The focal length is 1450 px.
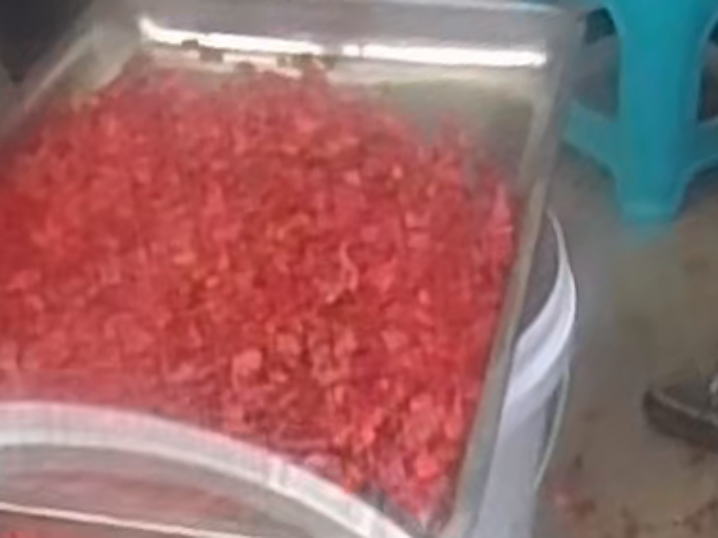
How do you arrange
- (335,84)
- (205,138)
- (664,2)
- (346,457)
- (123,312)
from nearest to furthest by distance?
(346,457) → (123,312) → (205,138) → (335,84) → (664,2)

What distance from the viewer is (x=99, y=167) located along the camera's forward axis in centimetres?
95.6

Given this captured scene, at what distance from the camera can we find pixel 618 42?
1.527 meters

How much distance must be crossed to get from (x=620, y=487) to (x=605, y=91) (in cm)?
46.3

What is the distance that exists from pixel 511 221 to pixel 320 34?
0.301 m

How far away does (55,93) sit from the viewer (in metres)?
1.093

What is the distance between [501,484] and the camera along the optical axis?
3.121 ft

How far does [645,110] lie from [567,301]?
64.9 cm

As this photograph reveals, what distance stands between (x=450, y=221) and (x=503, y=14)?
312 mm

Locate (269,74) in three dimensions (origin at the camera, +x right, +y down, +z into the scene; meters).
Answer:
(-0.070, -0.152, 1.141)

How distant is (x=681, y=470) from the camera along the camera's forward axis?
4.295ft

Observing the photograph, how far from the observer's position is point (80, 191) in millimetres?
936

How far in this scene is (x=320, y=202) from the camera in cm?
86.5

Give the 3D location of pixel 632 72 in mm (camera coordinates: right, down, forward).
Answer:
(289, -208, 1528)

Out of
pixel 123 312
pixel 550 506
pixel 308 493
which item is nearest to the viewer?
pixel 308 493

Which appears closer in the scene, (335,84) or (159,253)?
(159,253)

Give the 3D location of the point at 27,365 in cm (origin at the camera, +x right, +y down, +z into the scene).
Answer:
(-19.0, 5.5, 84.1)

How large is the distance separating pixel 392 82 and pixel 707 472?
0.478 m

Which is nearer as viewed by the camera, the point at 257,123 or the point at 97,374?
the point at 97,374

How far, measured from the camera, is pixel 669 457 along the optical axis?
1.328 m

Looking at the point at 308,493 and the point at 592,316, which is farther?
the point at 592,316

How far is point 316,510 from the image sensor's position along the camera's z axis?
48.7 cm

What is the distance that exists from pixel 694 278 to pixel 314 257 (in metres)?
0.814
